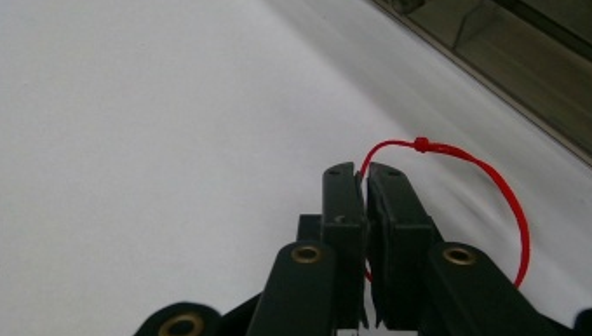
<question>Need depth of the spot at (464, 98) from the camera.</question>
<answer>14.1 centimetres</answer>
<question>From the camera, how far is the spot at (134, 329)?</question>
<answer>12.2 centimetres</answer>
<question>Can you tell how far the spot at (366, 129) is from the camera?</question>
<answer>14.1 centimetres</answer>
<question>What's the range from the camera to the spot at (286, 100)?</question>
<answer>15.1 centimetres</answer>
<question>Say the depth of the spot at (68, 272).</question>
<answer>13.3 centimetres</answer>
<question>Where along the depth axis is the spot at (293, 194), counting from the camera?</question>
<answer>13.4 centimetres</answer>
